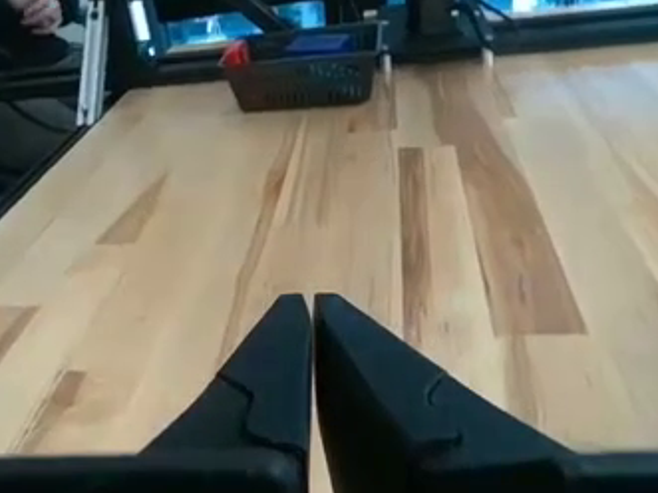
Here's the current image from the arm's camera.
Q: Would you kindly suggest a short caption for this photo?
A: Robot gripper over a wooden tabletop
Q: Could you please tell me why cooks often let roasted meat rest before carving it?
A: Resting helps the meat keep more of its juices when it is cut.
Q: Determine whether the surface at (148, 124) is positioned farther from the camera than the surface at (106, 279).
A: yes
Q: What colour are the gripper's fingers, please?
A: Black
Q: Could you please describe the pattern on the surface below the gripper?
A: It has a wood-grain pattern made up of light and darker brown strips.
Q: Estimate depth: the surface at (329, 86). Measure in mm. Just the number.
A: 608
